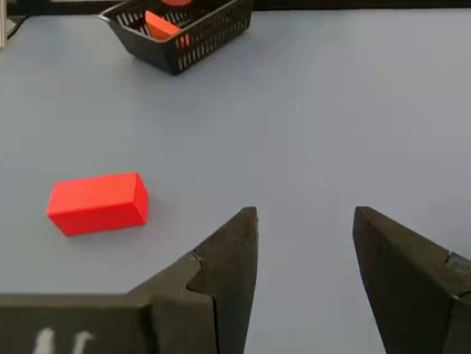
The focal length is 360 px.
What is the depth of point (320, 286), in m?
0.227
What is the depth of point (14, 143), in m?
0.331
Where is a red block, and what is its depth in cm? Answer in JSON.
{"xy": [98, 203], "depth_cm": 24.5}
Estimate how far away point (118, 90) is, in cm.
38.2
